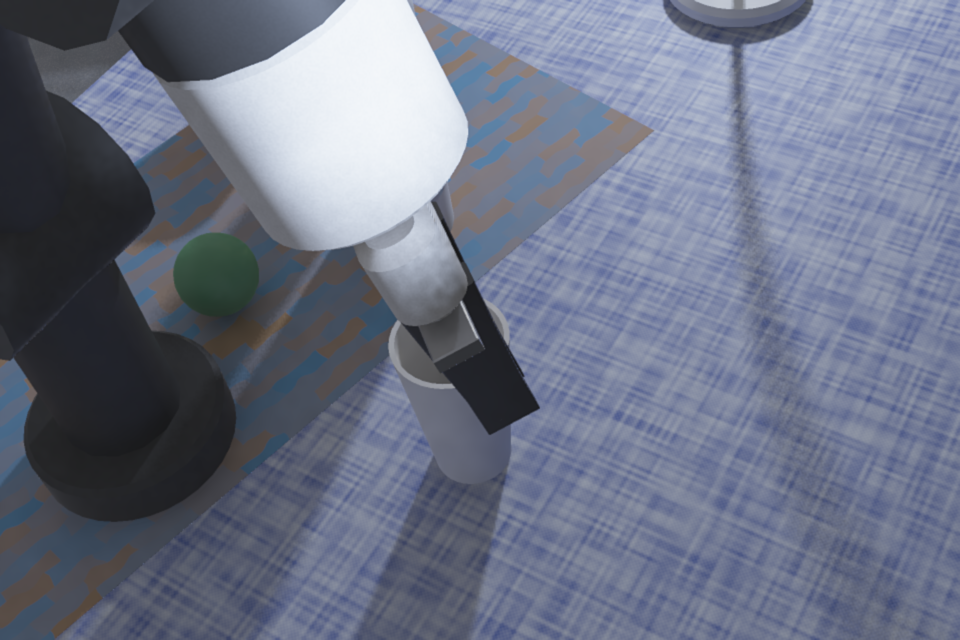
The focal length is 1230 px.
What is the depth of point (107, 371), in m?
0.684
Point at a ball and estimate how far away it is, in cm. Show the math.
Pixel: (216, 274)
Edge pixels: (173, 274), (258, 274)
Size in the image = 258 − 173 = 85 px
Real size ≈ 5.5 cm
Distance = focal length × real size ÷ size in the image = 1230 × 5.5 ÷ 85 = 79.6 cm
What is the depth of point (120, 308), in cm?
67.5
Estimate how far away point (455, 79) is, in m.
0.973
